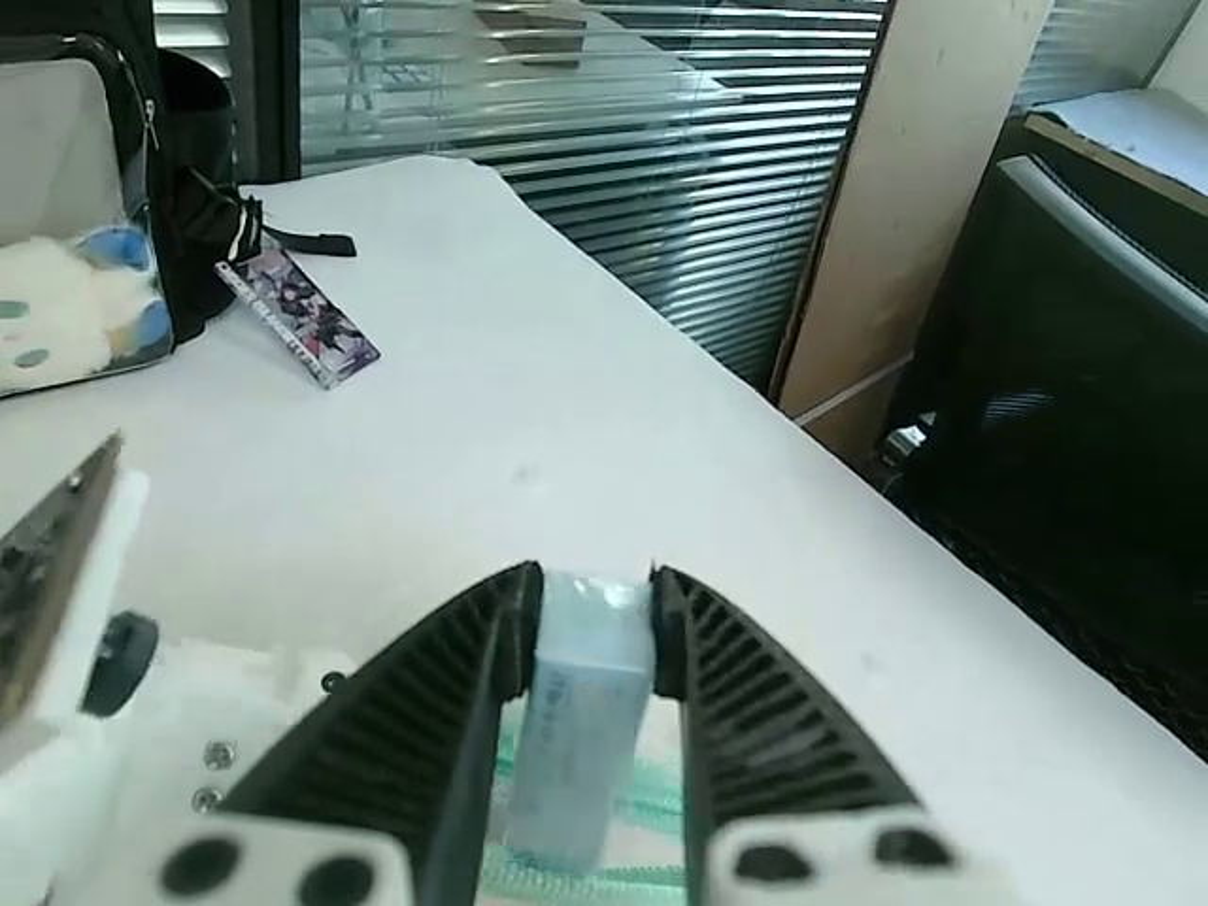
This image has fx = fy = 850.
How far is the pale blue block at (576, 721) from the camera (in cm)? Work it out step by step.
Actual size ≈ 1.8 cm
Edges: (526, 713), (637, 732)
Size in pixels = √((637 - 526)² + (732 - 713)²) = 113 px
Depth = focal length × actual size / size in pixels = 850 × 1.8 / 113 = 13.5 cm
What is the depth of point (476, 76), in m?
0.810
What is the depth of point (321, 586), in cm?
42.3
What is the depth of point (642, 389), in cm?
59.9
